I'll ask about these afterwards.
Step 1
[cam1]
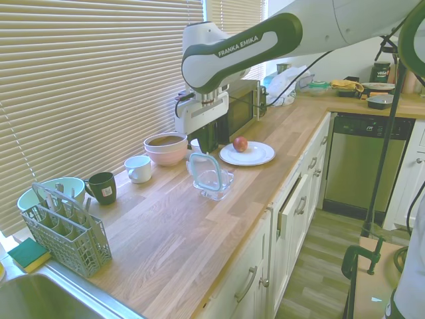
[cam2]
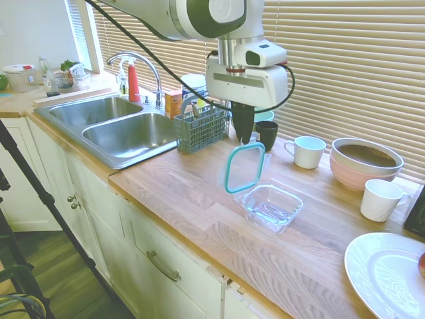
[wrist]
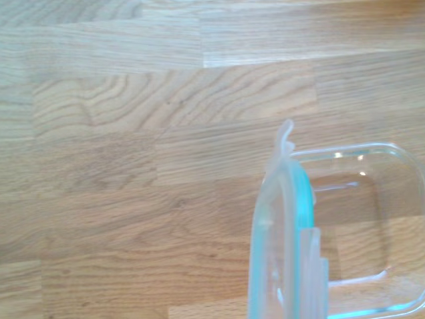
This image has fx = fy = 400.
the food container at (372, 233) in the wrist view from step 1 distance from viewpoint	0.352 m.
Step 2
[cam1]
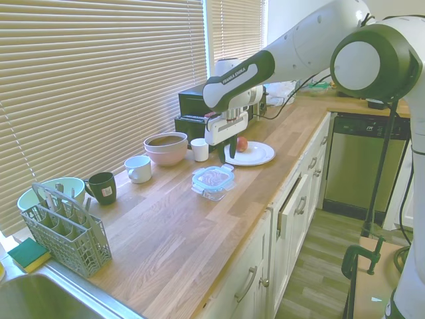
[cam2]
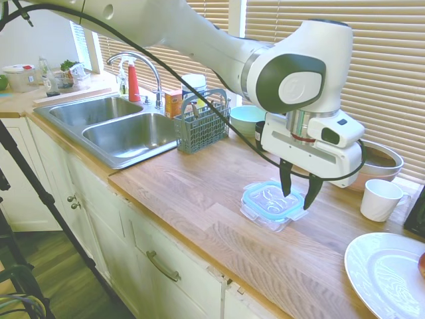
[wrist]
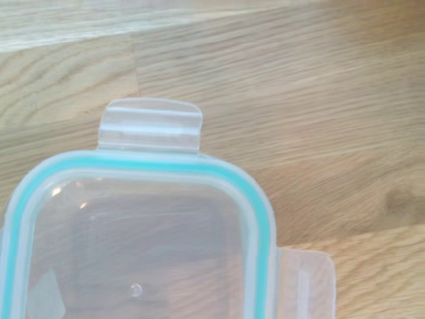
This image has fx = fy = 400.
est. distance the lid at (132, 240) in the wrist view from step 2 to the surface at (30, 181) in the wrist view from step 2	0.075 m.
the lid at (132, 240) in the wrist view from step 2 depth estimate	0.251 m.
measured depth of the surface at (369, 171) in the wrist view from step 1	0.360 m.
